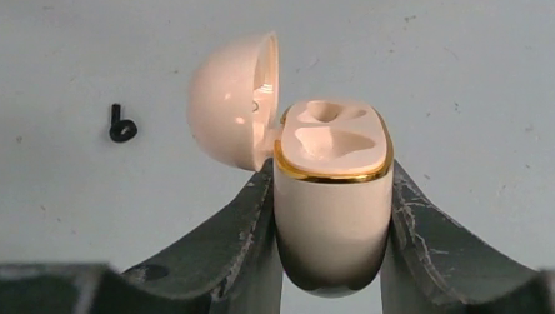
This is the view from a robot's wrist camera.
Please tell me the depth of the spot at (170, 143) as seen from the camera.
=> Depth: 38 centimetres.
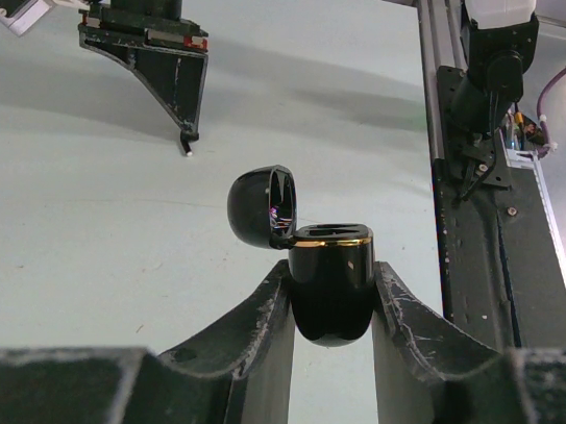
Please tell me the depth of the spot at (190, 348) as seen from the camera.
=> Depth: 8 centimetres.
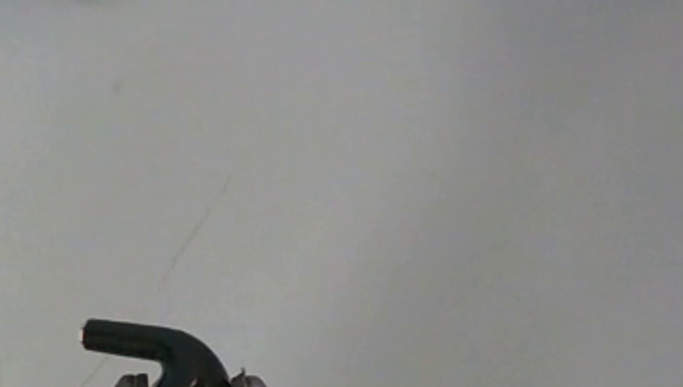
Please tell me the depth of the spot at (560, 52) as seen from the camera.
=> Depth: 46 centimetres.
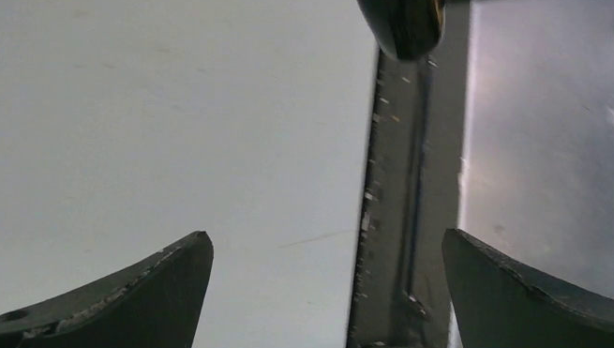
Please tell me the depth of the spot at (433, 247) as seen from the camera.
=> Depth: 40 centimetres.
